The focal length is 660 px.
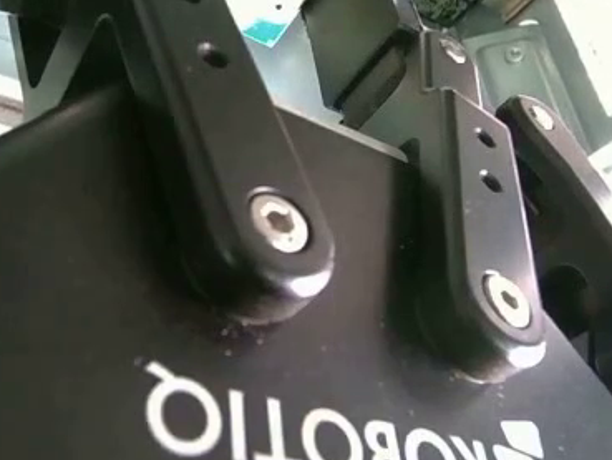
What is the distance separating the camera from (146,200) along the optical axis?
2.93 inches

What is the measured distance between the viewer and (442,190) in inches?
3.90

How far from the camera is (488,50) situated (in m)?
0.31

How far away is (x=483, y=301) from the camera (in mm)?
84

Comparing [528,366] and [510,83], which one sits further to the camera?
[510,83]

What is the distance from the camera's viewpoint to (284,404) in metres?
0.07

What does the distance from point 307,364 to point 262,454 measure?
1.2 centimetres

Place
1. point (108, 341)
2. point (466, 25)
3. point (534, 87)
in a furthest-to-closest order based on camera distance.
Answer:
point (466, 25) → point (534, 87) → point (108, 341)

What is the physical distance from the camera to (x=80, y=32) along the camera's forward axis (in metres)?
0.10

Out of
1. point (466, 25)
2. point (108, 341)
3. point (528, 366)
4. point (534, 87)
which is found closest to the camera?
point (108, 341)

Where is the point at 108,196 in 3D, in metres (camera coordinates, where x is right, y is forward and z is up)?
(-0.022, 0.072, 0.004)

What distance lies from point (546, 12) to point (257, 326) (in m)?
0.29

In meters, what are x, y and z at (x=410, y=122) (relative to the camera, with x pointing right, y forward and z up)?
(0.019, 0.124, 0.020)

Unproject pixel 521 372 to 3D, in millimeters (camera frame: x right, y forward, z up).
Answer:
(29, 92, -19)

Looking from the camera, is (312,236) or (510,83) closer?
(312,236)

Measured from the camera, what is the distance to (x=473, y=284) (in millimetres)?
85

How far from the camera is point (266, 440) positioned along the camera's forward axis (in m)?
0.06

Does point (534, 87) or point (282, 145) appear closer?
point (282, 145)

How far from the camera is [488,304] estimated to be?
84 mm

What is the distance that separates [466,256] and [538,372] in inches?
0.80
